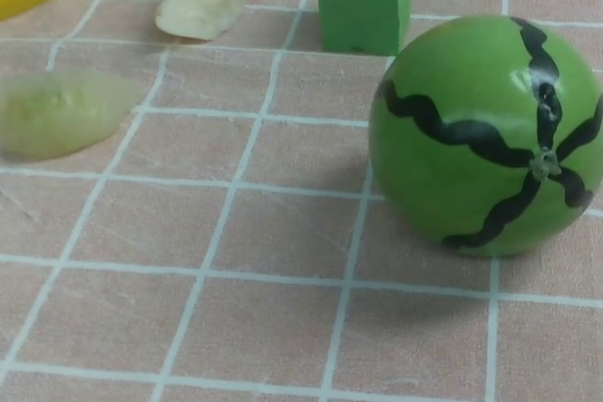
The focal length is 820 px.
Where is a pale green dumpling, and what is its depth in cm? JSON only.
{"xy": [55, 112], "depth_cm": 30.9}
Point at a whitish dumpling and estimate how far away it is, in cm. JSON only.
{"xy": [200, 7], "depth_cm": 38.0}
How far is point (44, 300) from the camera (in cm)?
26.7
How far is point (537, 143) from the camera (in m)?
0.228
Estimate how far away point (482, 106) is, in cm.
22.8
